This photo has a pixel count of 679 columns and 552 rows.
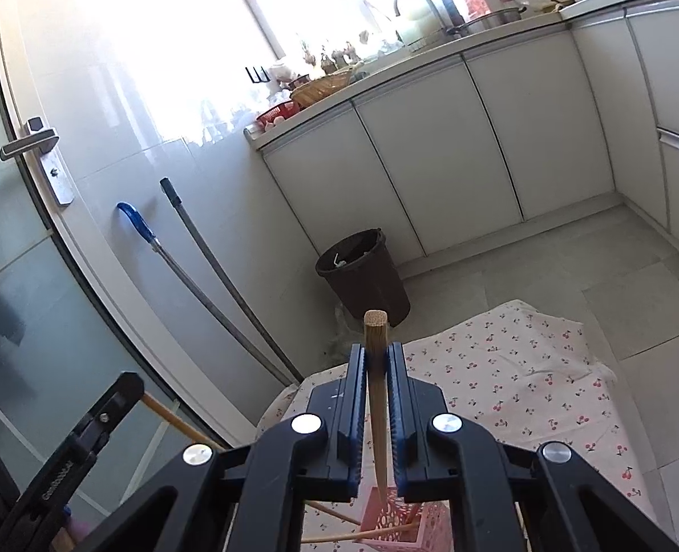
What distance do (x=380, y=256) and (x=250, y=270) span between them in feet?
1.361

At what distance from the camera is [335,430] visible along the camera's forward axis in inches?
3.34

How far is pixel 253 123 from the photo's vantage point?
128.1 cm

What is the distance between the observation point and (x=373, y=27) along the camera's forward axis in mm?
1440

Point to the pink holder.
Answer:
(411,536)

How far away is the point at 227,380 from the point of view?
0.813 metres

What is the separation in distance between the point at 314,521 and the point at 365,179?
1085 mm

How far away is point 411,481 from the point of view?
66mm

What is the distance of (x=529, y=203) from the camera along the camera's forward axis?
1.135 metres

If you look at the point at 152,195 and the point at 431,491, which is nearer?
the point at 431,491

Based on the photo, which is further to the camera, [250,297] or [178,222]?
[250,297]

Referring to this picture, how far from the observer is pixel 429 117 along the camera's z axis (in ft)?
3.495

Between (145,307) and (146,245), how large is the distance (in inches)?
8.76

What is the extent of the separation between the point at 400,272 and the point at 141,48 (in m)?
1.276

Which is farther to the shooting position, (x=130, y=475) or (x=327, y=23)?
(x=327, y=23)

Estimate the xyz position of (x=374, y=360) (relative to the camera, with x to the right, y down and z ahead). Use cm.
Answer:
(1.2, 3.0, 12.3)

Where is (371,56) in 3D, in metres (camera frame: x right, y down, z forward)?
(0.131, -1.090, 1.499)

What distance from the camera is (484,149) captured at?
1.074 m
